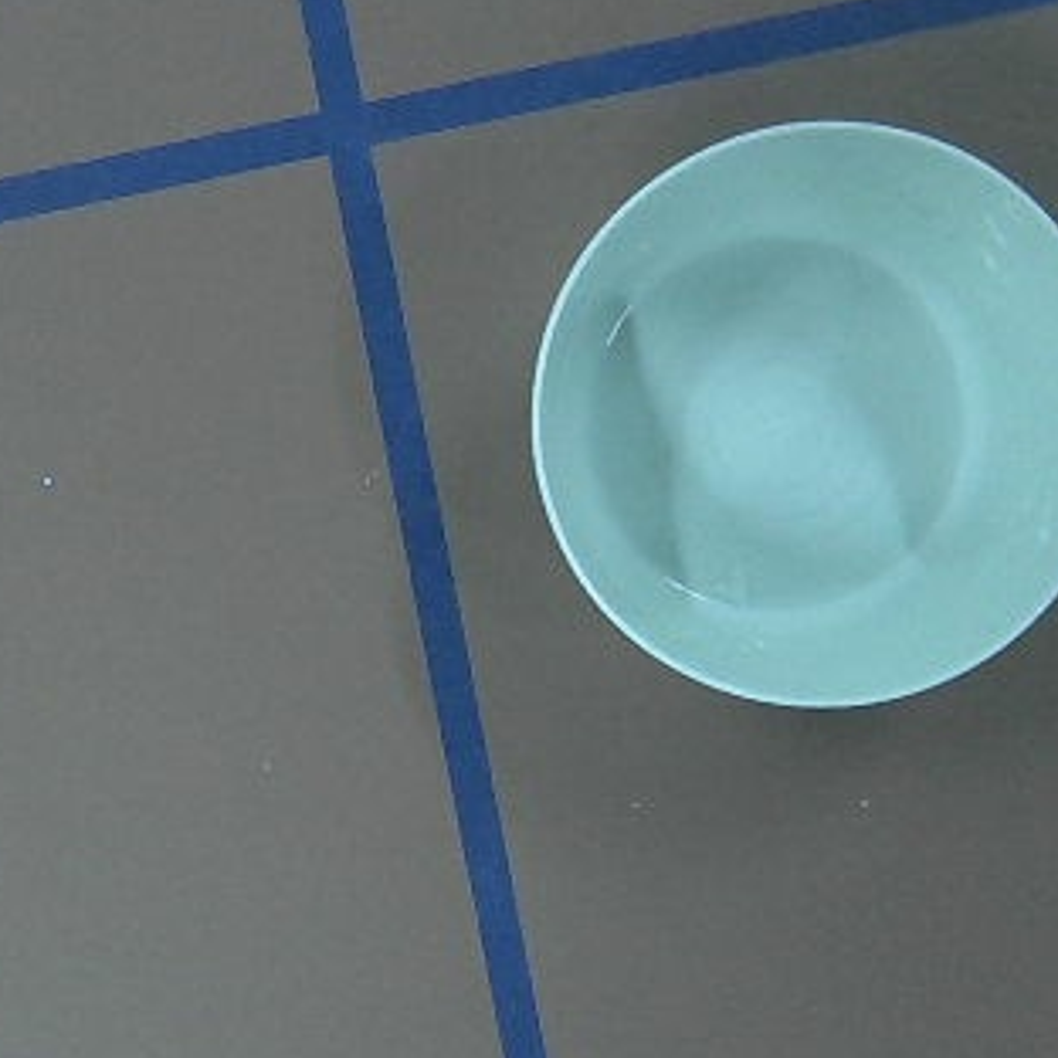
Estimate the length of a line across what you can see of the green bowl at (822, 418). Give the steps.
True size: about 12.3 cm
Edges: (829, 123), (829, 707)
Size in pixels = 707 - 123 = 584 px
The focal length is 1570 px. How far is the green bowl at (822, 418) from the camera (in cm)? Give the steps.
Depth = focal length * true size / size in pixels = 1570 * 12.3 / 584 = 33.1 cm
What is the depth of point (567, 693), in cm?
37.5
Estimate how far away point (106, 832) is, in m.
0.38
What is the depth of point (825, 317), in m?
0.36
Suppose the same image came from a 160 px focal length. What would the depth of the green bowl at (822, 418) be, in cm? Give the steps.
Depth = focal length * true size / size in pixels = 160 * 12.3 / 584 = 3.4 cm
